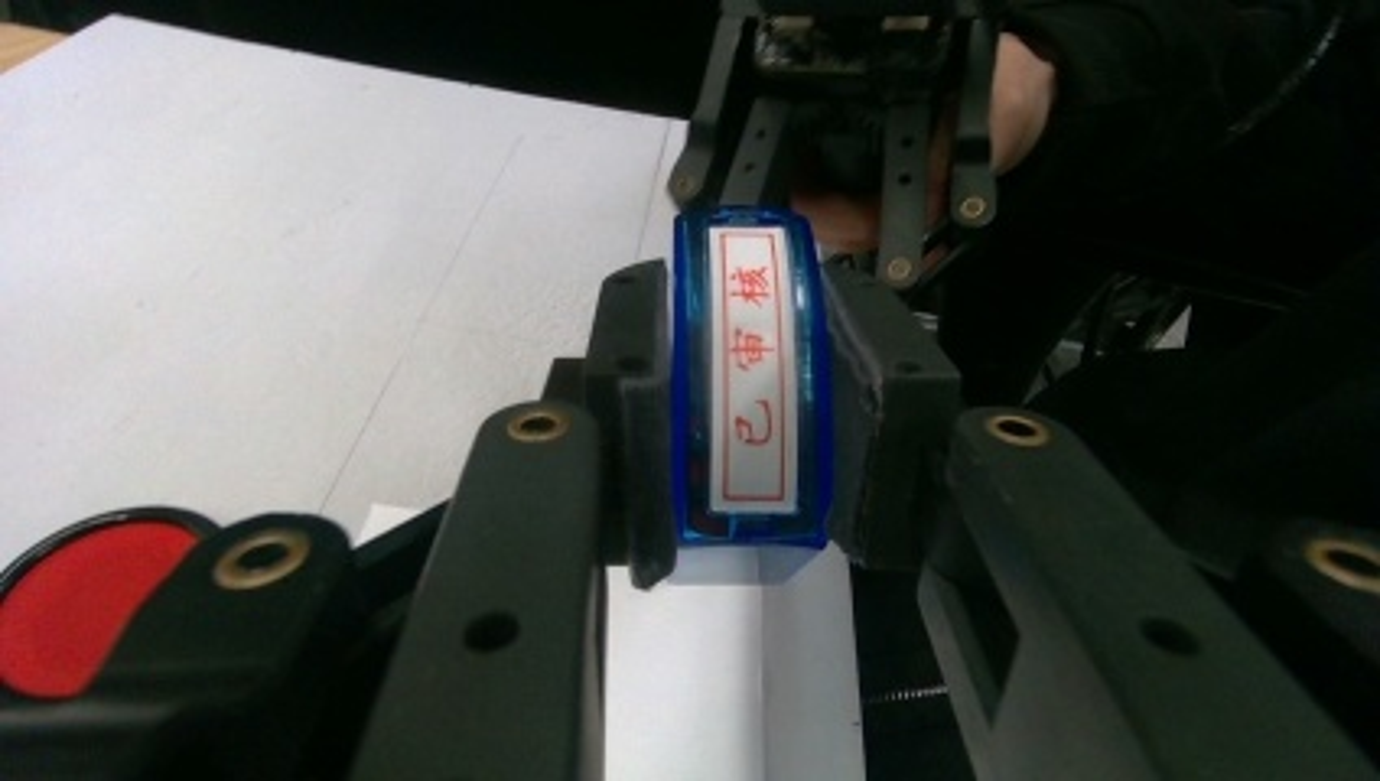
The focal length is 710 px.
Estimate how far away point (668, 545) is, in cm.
9.5
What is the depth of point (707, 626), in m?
0.250
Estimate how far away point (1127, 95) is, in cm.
24.8
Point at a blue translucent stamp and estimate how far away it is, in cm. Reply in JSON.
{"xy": [753, 388], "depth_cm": 9.9}
